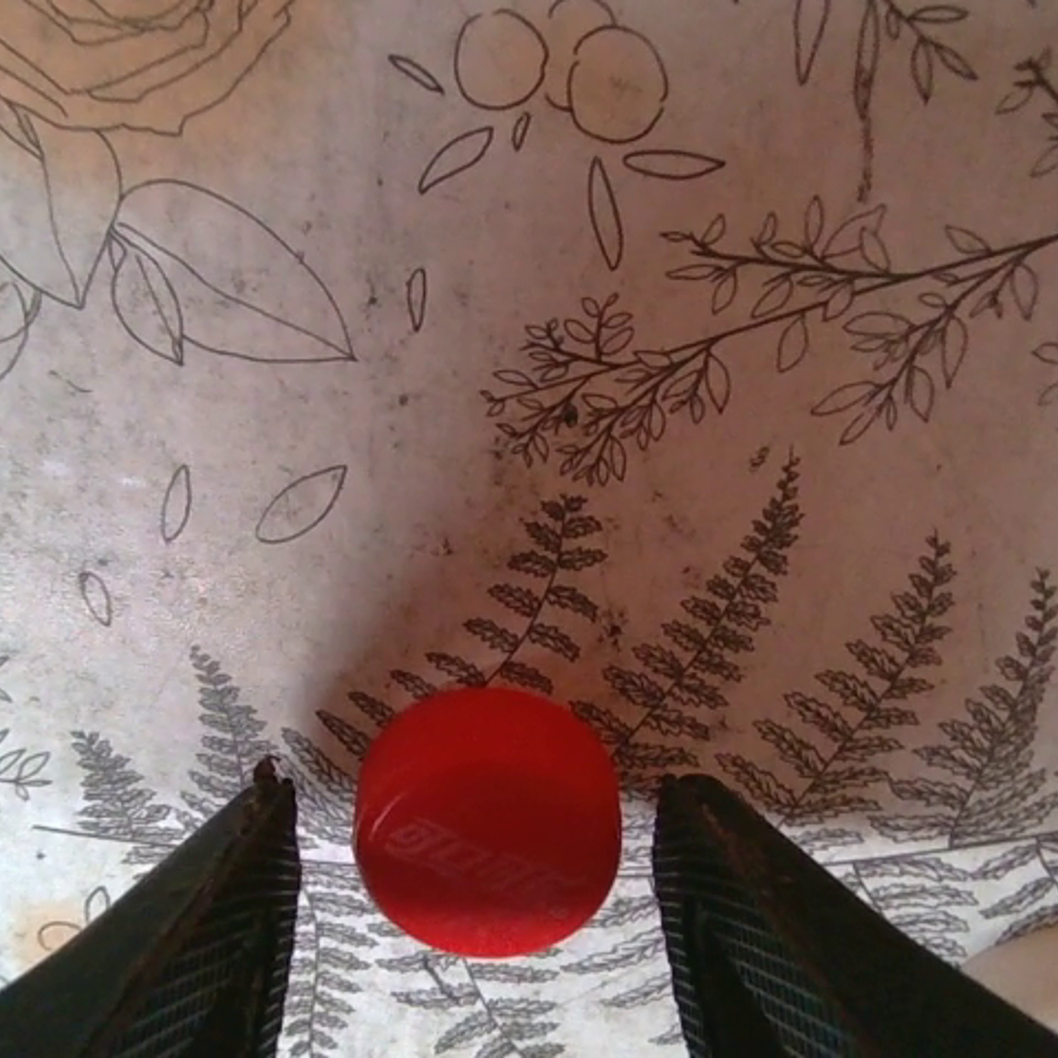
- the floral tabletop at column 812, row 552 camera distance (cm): 9.0
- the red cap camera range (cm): 9.0
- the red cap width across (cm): 2.9
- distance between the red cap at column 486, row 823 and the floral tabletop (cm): 4.5
